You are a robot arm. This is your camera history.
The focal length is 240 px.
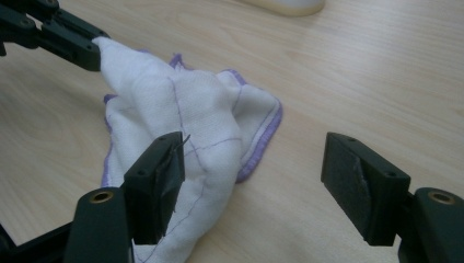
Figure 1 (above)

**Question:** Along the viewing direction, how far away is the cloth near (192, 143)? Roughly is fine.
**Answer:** about 138 millimeters

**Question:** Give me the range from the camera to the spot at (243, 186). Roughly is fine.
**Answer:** about 160 millimeters

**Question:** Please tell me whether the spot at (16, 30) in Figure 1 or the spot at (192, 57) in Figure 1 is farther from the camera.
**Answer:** the spot at (192, 57) in Figure 1

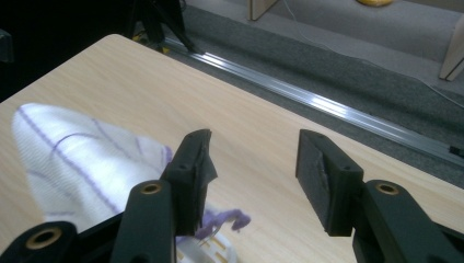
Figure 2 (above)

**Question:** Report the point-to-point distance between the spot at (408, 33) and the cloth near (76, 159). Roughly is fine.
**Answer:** about 1883 millimeters

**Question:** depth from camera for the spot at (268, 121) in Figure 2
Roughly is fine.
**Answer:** about 384 millimeters

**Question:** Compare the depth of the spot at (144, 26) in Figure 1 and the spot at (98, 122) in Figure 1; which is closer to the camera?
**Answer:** the spot at (98, 122) in Figure 1

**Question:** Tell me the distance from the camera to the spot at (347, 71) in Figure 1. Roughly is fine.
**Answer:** about 215 millimeters

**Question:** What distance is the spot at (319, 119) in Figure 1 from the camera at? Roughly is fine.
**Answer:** about 187 millimeters

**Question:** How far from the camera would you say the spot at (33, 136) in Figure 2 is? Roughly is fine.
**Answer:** about 145 millimeters

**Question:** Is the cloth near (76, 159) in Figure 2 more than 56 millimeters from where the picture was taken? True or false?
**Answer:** true

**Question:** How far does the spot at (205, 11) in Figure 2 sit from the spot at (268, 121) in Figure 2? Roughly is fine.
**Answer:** about 1640 millimeters

